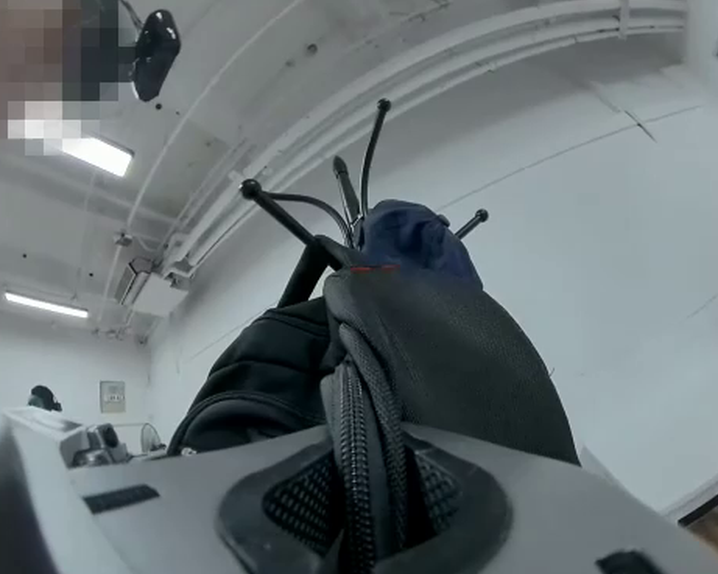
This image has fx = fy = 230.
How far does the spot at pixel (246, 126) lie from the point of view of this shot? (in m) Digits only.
1.92

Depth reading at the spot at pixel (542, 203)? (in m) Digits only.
1.06

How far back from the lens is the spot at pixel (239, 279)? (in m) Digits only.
2.27

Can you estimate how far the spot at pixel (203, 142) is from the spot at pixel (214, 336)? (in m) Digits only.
1.95

